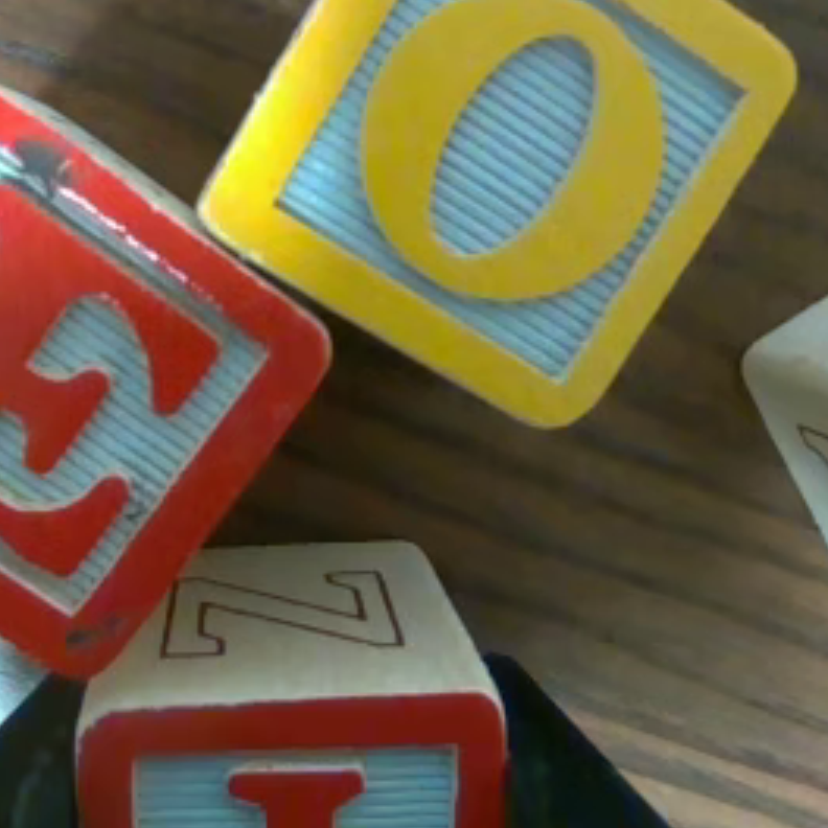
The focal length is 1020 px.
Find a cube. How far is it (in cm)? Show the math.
Position in the image: (290, 719)
Edges: (79, 730), (503, 730)
Size in pixels = 503 - 79 = 424 px
Real size ≈ 2.9 cm
Distance from the camera = focal length * real size / size in pixels = 1020 * 2.9 / 424 = 7.0 cm
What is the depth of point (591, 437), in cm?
10.0
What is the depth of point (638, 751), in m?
0.106
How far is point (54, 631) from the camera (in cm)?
6.8
